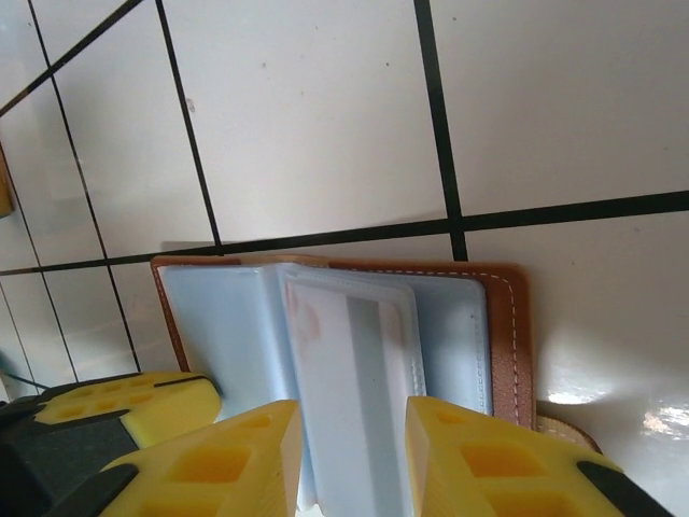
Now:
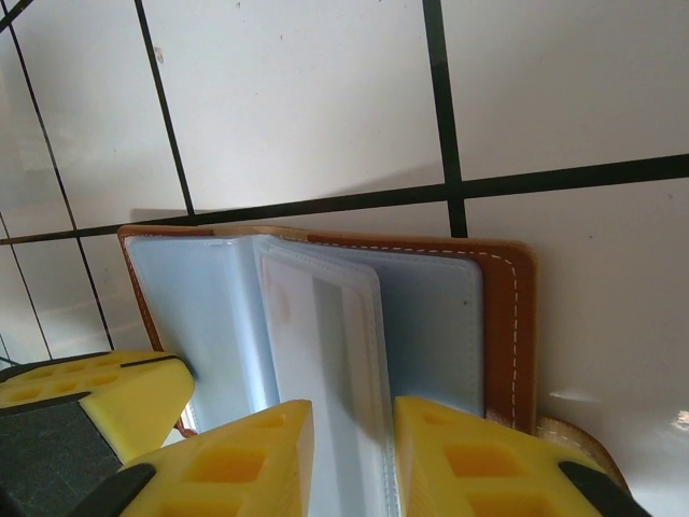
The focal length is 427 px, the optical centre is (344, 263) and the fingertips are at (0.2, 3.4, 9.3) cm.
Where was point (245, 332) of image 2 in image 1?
[271, 352]
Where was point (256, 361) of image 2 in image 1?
[281, 378]
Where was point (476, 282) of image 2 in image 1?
[480, 298]
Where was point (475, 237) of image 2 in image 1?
[477, 260]
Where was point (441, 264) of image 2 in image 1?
[450, 283]
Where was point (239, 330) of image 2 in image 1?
[265, 350]
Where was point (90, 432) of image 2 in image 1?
[130, 447]
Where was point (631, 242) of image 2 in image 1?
[607, 267]
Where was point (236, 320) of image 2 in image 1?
[262, 341]
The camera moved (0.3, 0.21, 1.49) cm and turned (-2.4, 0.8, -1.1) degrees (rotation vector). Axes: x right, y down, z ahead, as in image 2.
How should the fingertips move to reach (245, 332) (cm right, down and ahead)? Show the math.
Match in image 1: (271, 352)
Lens distortion: small
With the camera's turn undone = (271, 352) rotated by (2.4, -0.8, 1.1) degrees = (264, 332)
Disparity in x = 264 - 245 = 19 px
Pixels from centre = 264 - 344 = -80 px
Depth = (focal length · move right - pixels from centre · move ahead) / disparity = (427 · 0.3 - (-80) · 1.49) / 19 = (128.1 - (-119.2)) / 19 = 247.3 / 19 = 13.0 cm
Right of the camera = (x - centre x) · depth / focal length = (245 - 344) · 13.0 / 427 = -3.0 cm
Down from the camera = (y - centre y) · depth / focal length = (332 - 263) · 13.0 / 427 = 2.1 cm
Offset = (right, down, depth) - fingertips = (-3.0, 2.1, 13.0) - (0.2, 3.4, 9.3) = (-3.2, -1.3, 3.7) cm
If I closed now, would that point be between the fingertips? no
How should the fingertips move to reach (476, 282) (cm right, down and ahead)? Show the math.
Match in image 1: (480, 298)
Lens distortion: small
With the camera's turn undone = (480, 298) rotated by (2.4, -0.8, 1.1) degrees = (473, 282)
Disparity in x = 473 - 476 = -3 px, too small to triangulate
Depth ≈ 9.0 cm
Right of the camera = (x - centre x) · depth / focal length = (476 - 344) · 9.0 / 427 = 2.8 cm
Down from the camera = (y - centre y) · depth / focal length = (282 - 263) · 9.0 / 427 = 0.4 cm
Offset = (right, down, depth) - fingertips = (2.8, 0.4, 9.0) - (0.2, 3.4, 9.3) = (2.6, -3.0, -0.3) cm
If I closed now, would that point be between the fingertips? no
